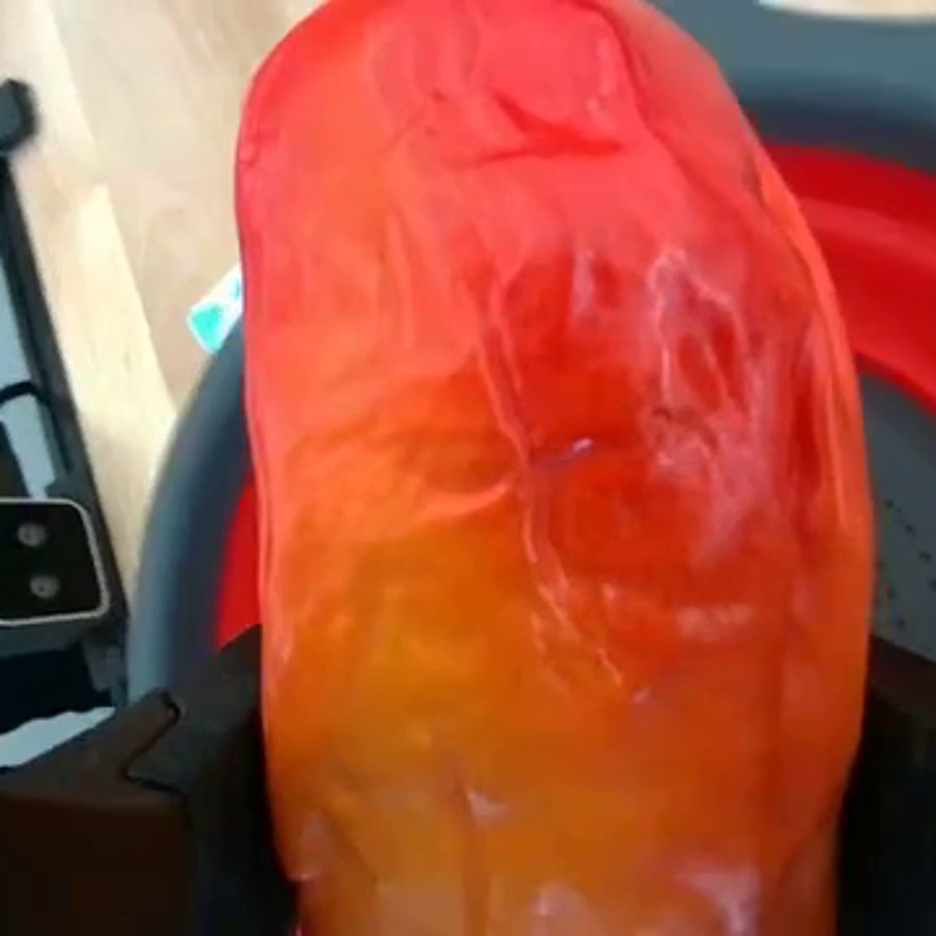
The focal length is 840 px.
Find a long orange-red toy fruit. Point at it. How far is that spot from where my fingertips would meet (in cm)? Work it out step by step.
Where the fingertips would meet: at (531, 616), depth ~ 10.9 cm
Long orange-red toy fruit: at (555, 401), depth ~ 6.4 cm
Forward = object depth - fingertip depth = 6.4 - 10.9 = -4.5 cm
Right of the fingertips ~ -0.3 cm
Down from the fingertips ~ -2.4 cm
Total distance = sqrt(forward**2 + right**2 + down**2) = sqrt((-4.5)**2 + (-0.3)**2 + (-2.4)**2) = 5.1 cm
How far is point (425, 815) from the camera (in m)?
0.065
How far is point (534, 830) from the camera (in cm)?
6.4
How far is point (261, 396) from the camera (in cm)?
7.3
